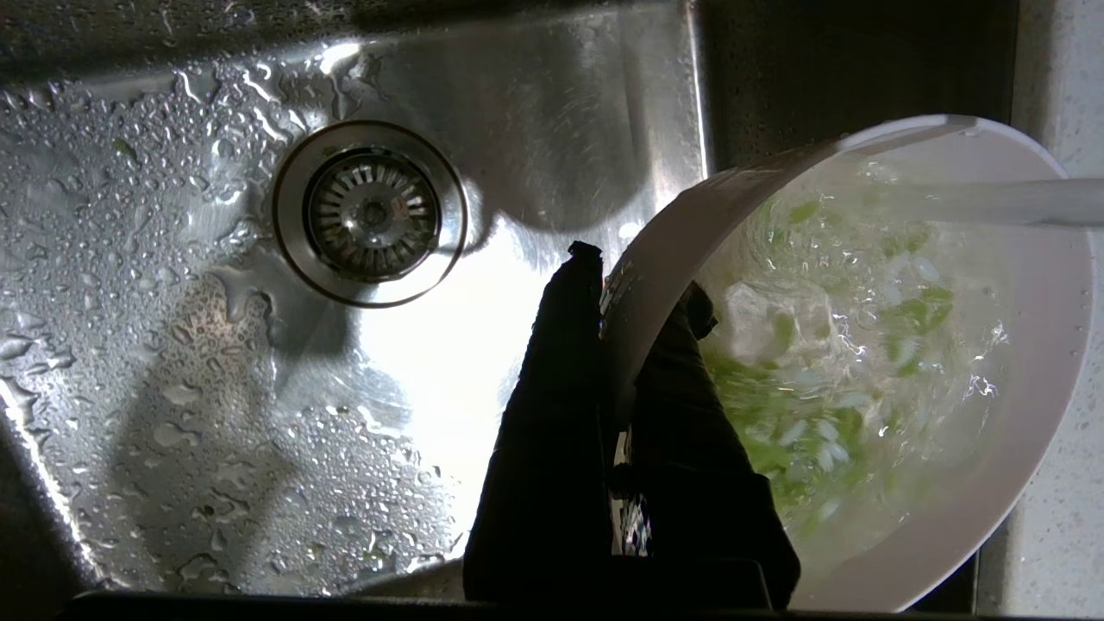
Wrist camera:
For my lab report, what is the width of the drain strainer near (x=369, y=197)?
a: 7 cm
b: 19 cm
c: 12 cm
c

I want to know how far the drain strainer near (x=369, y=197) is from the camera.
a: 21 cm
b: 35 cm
b

